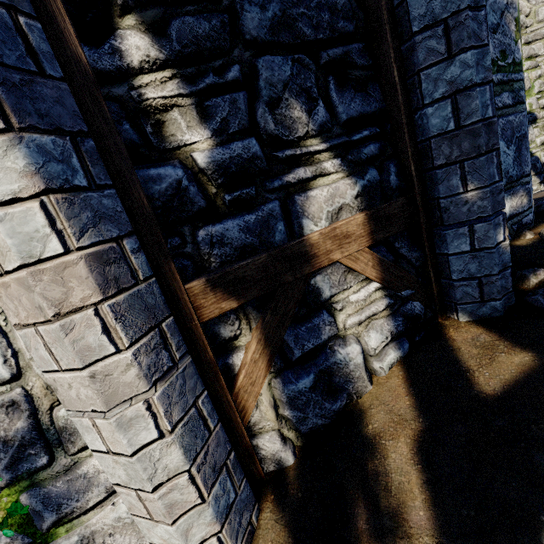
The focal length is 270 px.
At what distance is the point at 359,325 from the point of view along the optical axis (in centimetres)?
239

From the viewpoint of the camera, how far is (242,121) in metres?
1.92

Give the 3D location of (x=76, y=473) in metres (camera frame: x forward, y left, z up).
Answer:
(1.79, 1.29, -1.33)

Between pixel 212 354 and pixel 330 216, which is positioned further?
pixel 330 216

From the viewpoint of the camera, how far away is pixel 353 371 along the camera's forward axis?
2.28 metres

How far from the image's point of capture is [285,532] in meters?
1.77

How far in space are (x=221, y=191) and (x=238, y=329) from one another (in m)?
1.03

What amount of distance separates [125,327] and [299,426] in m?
1.59

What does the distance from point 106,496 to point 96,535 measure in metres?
0.28

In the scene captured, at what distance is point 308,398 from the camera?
2.15 meters

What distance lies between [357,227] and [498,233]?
1226 millimetres

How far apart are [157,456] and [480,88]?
320cm

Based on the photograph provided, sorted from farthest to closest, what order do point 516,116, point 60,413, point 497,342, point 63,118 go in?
point 516,116
point 497,342
point 60,413
point 63,118

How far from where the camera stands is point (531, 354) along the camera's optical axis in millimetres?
2057

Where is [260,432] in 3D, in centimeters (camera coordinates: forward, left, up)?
(213, 9, -125)

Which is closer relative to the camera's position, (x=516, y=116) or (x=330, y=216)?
(x=330, y=216)

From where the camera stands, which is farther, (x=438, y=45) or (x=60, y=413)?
(x=438, y=45)

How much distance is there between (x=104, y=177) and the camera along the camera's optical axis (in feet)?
4.38

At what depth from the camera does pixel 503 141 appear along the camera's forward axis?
3105 millimetres

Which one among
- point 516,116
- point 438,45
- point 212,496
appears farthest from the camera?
point 516,116

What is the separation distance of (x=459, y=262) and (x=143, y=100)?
2763 mm

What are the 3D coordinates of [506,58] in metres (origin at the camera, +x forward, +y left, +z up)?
(2.96, -2.55, 2.33)

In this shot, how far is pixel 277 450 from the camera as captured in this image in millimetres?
2121
